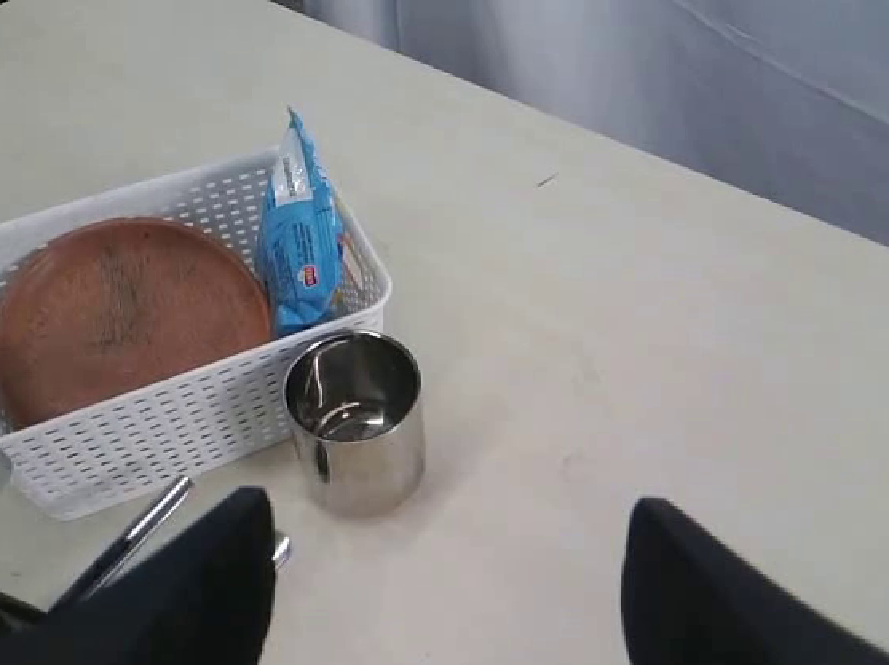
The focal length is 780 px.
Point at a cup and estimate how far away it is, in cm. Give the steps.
Location: (351, 391)
Edges: (349, 333), (359, 514)
Apparent size = sqrt((359 - 349)**2 + (514 - 333)**2) = 181 px
Actual size ~ 9.6 cm
Depth = focal length * actual size / apparent size = 780 * 9.6 / 181 = 41.4 cm
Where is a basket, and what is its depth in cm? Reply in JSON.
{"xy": [106, 453], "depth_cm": 38.9}
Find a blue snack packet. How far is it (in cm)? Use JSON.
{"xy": [297, 259], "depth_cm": 41.2}
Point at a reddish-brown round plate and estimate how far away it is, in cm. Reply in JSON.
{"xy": [128, 303], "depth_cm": 45.1}
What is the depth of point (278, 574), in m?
0.402
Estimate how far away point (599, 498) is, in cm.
42.3
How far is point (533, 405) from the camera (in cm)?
46.2
